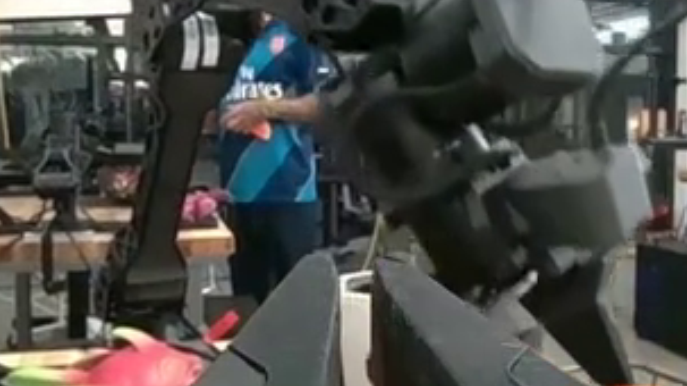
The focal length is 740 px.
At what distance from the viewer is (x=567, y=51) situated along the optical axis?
0.308 metres

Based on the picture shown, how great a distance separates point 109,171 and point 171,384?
166.7 centimetres

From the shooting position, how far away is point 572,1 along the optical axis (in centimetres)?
32.2

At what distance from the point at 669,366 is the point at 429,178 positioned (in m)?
3.305

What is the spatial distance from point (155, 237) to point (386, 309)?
63.6 cm

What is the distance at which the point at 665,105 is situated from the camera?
5.286 metres

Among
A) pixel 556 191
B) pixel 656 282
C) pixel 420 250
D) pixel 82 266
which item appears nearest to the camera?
pixel 556 191

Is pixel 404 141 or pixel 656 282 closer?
pixel 404 141

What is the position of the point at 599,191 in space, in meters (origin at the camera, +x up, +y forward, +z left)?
(0.001, 0.319, -0.107)

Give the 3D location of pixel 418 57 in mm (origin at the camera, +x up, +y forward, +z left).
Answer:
(61, 334, -33)

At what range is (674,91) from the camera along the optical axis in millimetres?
5264

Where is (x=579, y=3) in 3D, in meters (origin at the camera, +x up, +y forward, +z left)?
(0.082, 0.324, -0.102)

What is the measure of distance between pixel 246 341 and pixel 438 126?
0.278m

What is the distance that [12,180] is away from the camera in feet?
8.296

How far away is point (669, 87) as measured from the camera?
5.299 meters

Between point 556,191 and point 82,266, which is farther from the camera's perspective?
point 82,266

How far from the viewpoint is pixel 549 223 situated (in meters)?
0.336

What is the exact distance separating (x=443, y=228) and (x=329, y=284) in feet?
0.857

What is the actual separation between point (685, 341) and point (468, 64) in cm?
346.5

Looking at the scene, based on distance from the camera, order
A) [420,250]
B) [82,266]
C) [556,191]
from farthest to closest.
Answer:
[82,266], [420,250], [556,191]

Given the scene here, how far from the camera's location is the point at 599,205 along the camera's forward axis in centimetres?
32.1

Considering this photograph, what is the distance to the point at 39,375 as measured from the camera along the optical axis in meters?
0.633
